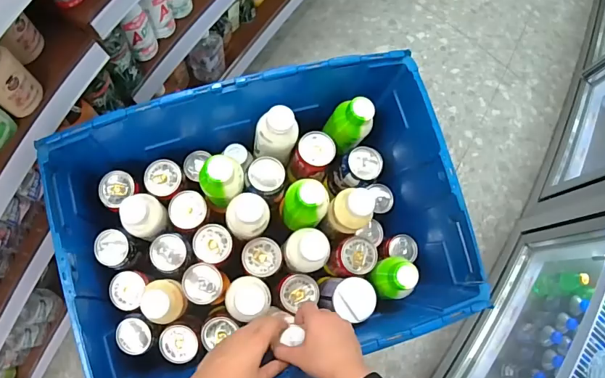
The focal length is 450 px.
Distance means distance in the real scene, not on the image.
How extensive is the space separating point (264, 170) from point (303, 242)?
12.9cm

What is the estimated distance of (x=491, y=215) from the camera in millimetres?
1429

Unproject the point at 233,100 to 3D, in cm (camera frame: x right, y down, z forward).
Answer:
(-11.1, -14.7, 72.3)

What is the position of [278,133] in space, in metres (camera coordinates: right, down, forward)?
(-0.034, -0.081, 0.656)

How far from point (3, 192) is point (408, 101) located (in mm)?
663

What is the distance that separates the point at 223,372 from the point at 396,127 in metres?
0.52

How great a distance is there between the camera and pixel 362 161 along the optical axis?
27.05 inches

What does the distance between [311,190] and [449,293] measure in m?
0.28

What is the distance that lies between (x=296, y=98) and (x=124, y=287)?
40.3cm

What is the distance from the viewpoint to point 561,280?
107.5cm

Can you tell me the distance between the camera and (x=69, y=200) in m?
0.61

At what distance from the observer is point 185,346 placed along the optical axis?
0.61 meters

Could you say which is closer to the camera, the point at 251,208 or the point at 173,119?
the point at 251,208

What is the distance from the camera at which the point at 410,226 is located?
78.6 cm

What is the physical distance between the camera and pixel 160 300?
1.791 ft

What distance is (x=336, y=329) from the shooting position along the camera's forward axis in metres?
0.50

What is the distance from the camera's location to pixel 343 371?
0.45m

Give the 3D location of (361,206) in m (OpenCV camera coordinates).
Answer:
(0.082, 0.023, 0.621)

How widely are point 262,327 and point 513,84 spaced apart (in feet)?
4.86
